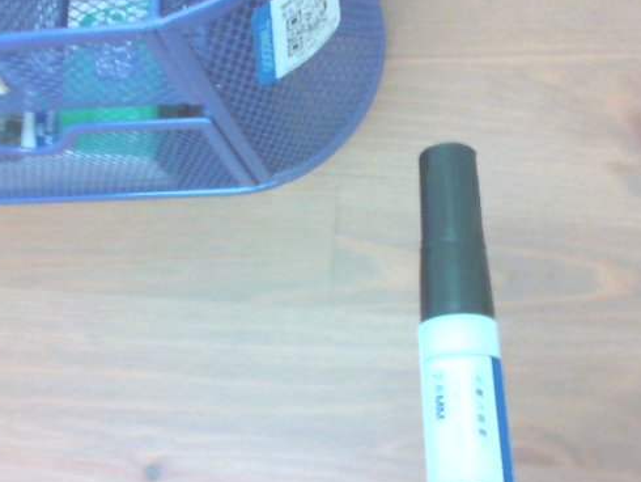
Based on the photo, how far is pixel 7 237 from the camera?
0.980 ft

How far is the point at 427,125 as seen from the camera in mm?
281

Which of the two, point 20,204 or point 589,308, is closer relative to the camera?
point 589,308

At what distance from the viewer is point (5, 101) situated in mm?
212

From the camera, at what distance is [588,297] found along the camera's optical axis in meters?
0.260

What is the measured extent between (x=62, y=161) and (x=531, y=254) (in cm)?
15.8

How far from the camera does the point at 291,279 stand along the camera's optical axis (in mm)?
276

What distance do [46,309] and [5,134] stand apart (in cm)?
7.0

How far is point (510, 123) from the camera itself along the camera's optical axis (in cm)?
27.7

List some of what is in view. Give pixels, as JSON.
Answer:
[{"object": "marker", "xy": [457, 379]}]

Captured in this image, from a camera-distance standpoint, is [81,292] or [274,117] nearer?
[274,117]

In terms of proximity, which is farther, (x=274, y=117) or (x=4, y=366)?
(x=4, y=366)

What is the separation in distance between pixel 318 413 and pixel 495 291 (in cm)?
7.1

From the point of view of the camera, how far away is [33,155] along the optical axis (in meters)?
0.256

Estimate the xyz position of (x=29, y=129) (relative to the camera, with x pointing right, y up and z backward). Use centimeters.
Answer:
(-9.3, 3.6, -25.4)

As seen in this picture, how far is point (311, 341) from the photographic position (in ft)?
0.889

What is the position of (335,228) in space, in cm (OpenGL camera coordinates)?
(0.5, 0.4, -27.8)

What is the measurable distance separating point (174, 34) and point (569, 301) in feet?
0.503
